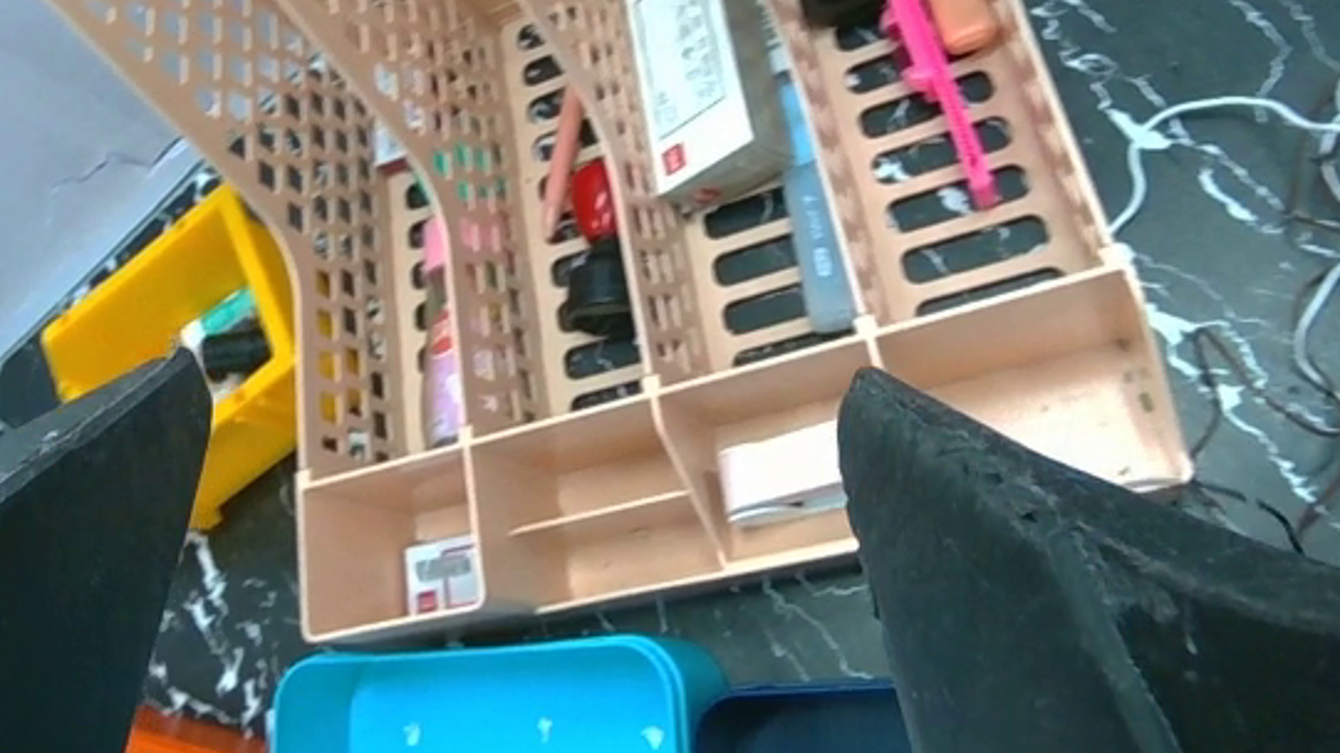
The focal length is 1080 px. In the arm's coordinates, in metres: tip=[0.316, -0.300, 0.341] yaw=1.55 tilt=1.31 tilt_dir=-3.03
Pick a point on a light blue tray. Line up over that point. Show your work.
Light blue tray: pixel (518, 736)
Spot straight below the gripper: (891, 575)
Error right in the picture ≈ -0.164 m
Error up in the picture ≈ -0.059 m
Picture right, in the arm's axes = (cos(yaw), sin(yaw)) = (cos(1.55), sin(1.55)) = (0.021, 1.000)
Picture up, in the arm's axes = (-sin(yaw), cos(yaw)) = (-1.000, 0.021)
Move = error right × picture right + error up × picture up = -0.164 × (0.021, 1.000) + (-0.059) × (-1.000, 0.021) = (0.056, -0.165) m
New position = tip + move = (0.316, -0.300) + (0.056, -0.165) = (0.372, -0.465) m
Length of the move = √(0.056² + (-0.165)²) = 0.174 m
Lined up before moving (within 0.02 m)? 0.174 ≥ 0.02, so no
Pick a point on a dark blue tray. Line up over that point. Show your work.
Dark blue tray: pixel (803, 744)
Spot straight below the gripper: (891, 575)
Error right in the picture ≈ -0.040 m
Error up in the picture ≈ -0.061 m
Picture right, in the arm's axes = (cos(yaw), sin(yaw)) = (cos(1.55), sin(1.55)) = (0.021, 1.000)
Picture up, in the arm's axes = (-sin(yaw), cos(yaw)) = (-1.000, 0.021)
Move = error right × picture right + error up × picture up = -0.040 × (0.021, 1.000) + (-0.061) × (-1.000, 0.021) = (0.060, -0.041) m
New position = tip + move = (0.316, -0.300) + (0.060, -0.041) = (0.376, -0.341) m
Length of the move = √(0.060² + (-0.041)²) = 0.073 m
Lined up before moving (within 0.02 m)? 0.073 ≥ 0.02, so no
